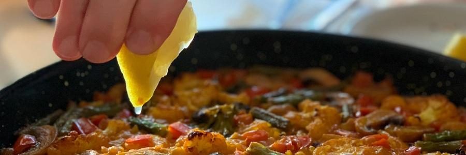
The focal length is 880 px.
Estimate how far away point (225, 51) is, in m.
0.692
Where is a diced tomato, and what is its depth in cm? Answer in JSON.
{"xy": [140, 141], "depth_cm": 54.3}
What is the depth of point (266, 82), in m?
0.679
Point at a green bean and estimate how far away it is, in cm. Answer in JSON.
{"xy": [102, 109], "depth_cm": 60.7}
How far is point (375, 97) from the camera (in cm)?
65.8
